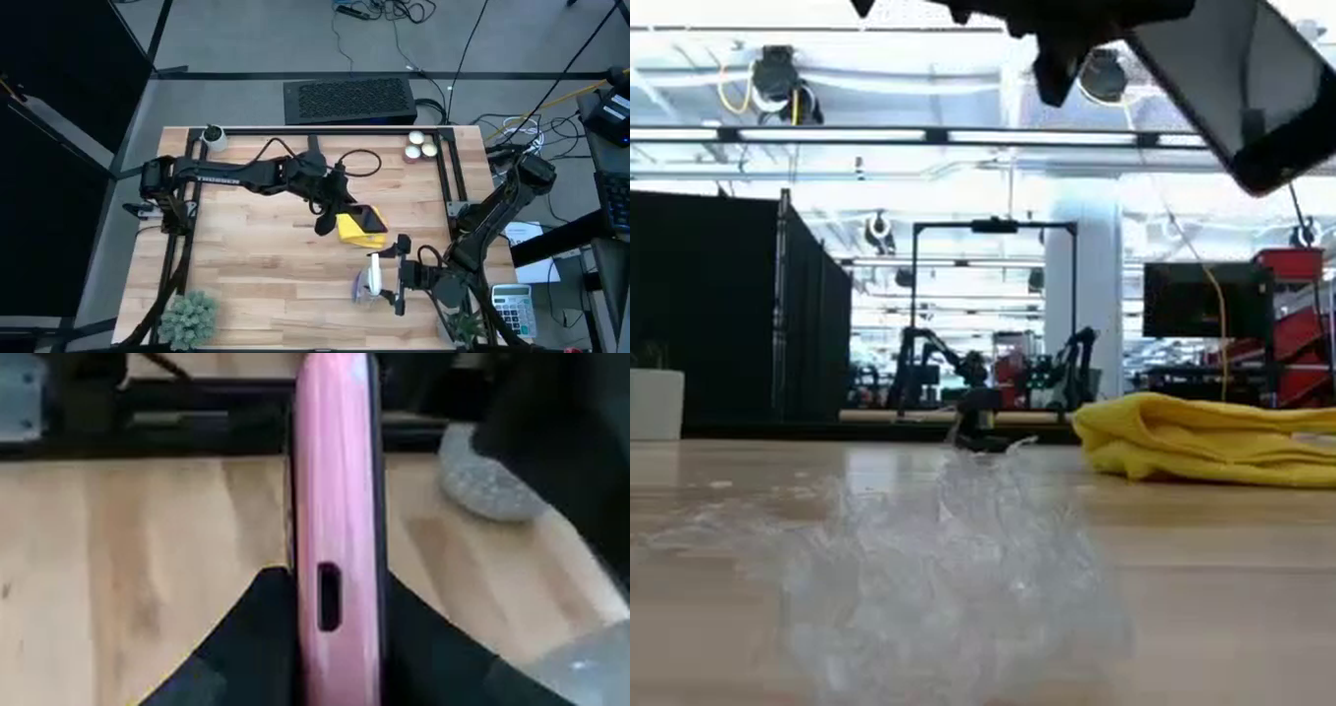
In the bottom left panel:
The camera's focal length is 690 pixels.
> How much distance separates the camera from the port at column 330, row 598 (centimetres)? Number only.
8.6
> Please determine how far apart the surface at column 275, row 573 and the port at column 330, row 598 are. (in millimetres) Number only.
21
